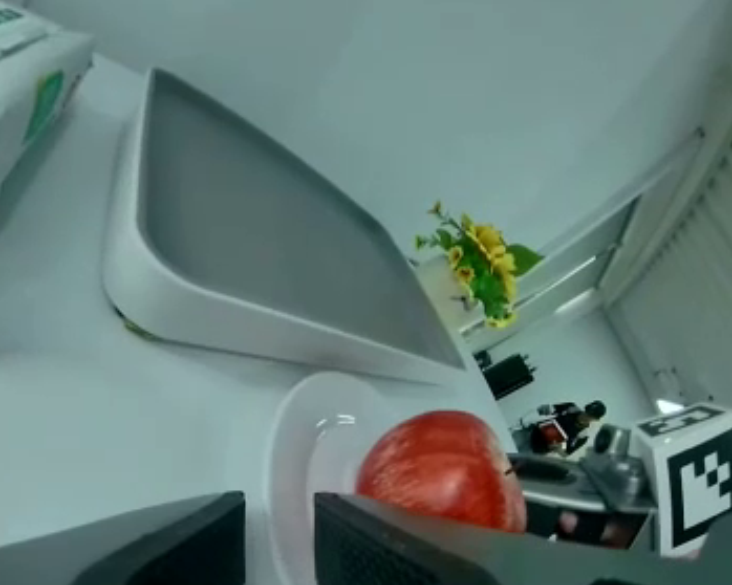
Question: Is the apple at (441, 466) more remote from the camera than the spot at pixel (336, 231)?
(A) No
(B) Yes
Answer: A

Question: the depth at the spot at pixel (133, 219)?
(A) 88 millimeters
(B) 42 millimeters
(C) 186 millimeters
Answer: A

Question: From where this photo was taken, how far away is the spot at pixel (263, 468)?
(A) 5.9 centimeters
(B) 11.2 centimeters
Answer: B

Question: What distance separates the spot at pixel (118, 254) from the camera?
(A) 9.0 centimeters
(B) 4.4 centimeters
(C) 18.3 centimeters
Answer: A

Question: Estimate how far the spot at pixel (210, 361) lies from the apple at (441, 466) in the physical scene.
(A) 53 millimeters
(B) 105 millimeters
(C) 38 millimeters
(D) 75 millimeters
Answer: B

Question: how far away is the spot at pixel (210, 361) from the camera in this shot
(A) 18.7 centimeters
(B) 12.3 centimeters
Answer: B

